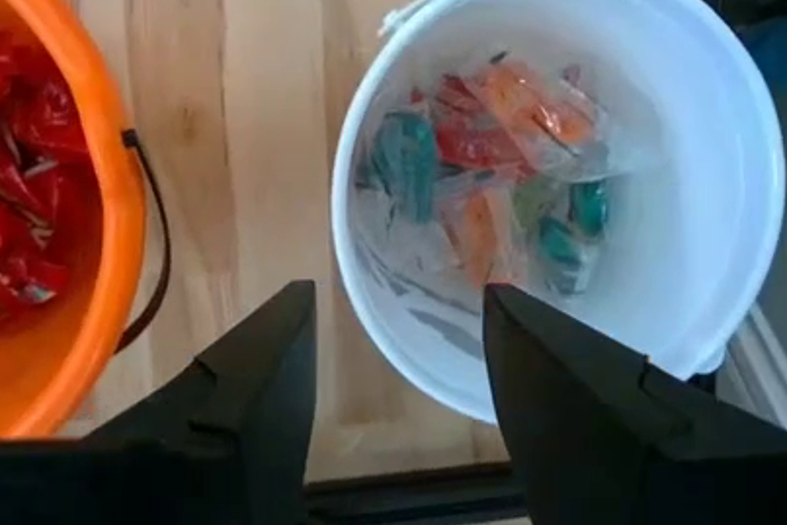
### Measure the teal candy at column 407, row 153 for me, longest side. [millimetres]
41

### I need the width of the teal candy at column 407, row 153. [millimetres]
27

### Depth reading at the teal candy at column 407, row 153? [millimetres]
255

